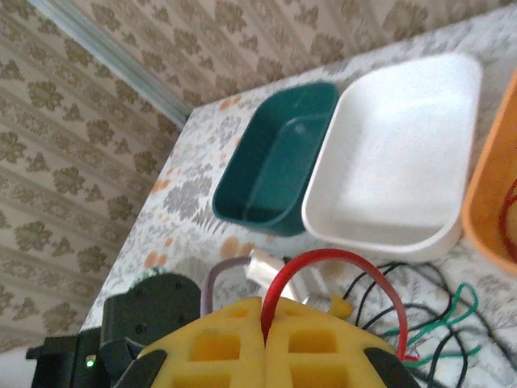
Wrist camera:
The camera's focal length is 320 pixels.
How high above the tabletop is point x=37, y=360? 8.8 in
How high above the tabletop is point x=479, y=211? 1.8 in
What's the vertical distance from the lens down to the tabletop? 13.3 in
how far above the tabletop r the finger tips 10.2 in
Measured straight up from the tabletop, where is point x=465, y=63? 2.3 in
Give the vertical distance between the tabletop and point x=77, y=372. 7.9 in
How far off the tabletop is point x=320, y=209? 1.6 in
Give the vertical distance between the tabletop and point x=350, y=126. 1.3 in
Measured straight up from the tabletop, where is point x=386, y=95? 1.1 in
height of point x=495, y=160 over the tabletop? 1.9 in
